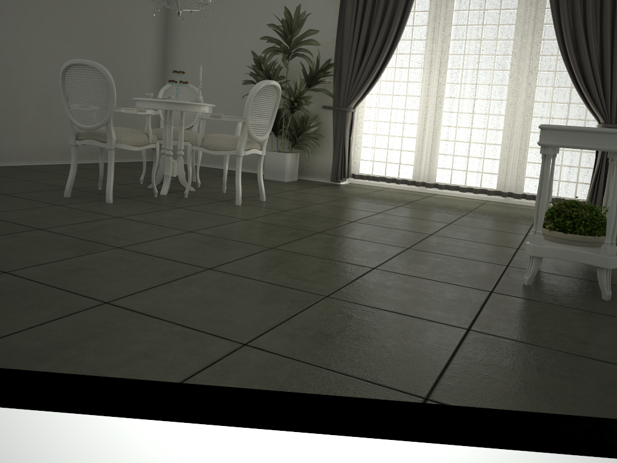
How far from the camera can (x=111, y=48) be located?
271 inches

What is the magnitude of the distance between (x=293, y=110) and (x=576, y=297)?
4.32 metres

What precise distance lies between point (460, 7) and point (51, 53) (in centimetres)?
474

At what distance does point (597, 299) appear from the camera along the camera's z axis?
8.47ft

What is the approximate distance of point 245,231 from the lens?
11.3 feet

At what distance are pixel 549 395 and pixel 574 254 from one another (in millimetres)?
1250

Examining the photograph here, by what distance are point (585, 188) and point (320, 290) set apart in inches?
166

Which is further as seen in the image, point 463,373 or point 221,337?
point 221,337

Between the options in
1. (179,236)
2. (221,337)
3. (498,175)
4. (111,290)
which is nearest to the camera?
(221,337)

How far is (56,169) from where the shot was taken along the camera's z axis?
5972 mm

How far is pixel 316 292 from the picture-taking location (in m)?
2.34

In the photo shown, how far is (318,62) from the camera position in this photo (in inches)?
246

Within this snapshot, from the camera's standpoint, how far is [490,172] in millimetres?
5852

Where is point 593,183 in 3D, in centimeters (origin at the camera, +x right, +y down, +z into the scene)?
(278, -46, 520)

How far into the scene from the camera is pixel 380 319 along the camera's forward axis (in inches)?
81.6

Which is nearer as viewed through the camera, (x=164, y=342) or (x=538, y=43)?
(x=164, y=342)

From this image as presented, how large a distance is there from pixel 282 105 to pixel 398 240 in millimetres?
3146

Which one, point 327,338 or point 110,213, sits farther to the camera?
point 110,213

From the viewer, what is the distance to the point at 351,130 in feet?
21.0

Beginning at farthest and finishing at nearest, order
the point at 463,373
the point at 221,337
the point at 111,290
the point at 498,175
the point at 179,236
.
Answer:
the point at 498,175 → the point at 179,236 → the point at 111,290 → the point at 221,337 → the point at 463,373

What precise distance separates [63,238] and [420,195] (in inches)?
166

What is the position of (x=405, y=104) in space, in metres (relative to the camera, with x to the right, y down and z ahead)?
(1.14, -1.49, 6.20)

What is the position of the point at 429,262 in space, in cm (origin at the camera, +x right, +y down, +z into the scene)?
(68, 17, 303)
